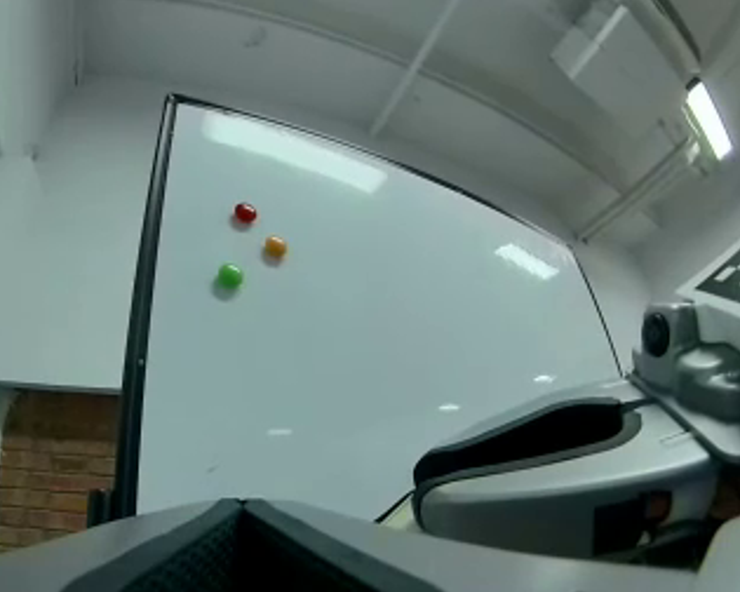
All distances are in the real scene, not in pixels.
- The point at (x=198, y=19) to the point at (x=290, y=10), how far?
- Approximately 0.47 m.
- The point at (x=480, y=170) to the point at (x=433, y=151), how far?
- Approximately 0.48 m.
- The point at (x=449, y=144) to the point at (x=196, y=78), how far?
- Approximately 1.67 m.
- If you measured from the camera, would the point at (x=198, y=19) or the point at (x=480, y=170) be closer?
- The point at (x=198, y=19).
